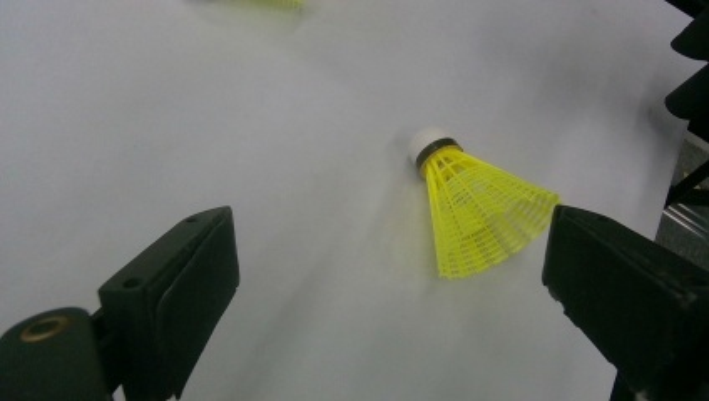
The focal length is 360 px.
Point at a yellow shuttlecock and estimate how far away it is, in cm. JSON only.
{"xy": [490, 209], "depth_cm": 15.6}
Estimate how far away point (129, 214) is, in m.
0.17
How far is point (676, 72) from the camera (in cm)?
31.2
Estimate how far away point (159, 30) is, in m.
0.22
